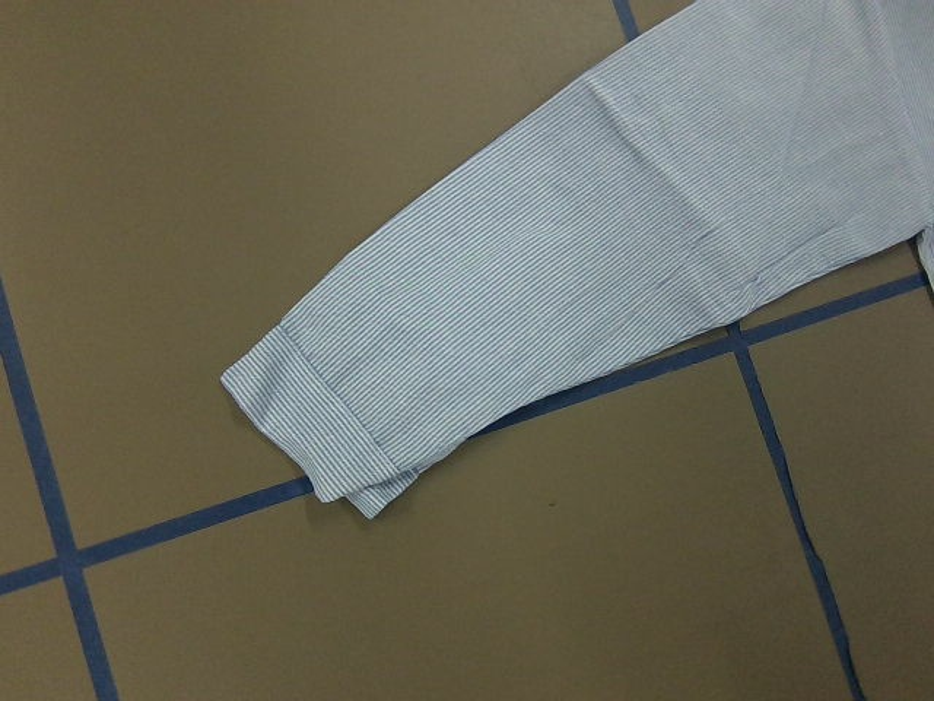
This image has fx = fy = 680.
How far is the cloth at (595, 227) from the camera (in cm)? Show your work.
Real span: about 16.4 cm
Edges: (535, 111), (658, 350)
Span in the image = sqrt((658 - 535)^2 + (350 - 111)^2) = 269 px
Depth = focal length * real span / span in the image = 680 * 16.4 / 269 = 41.5 cm
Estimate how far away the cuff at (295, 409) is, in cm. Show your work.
Real span: about 9.7 cm
Edges: (248, 353), (363, 488)
Span in the image = sqrt((363 - 248)^2 + (488 - 353)^2) = 177 px
Depth = focal length * real span / span in the image = 680 * 9.7 / 177 = 37.3 cm
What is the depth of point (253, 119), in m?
0.39
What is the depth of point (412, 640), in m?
0.37
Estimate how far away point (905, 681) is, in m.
0.42
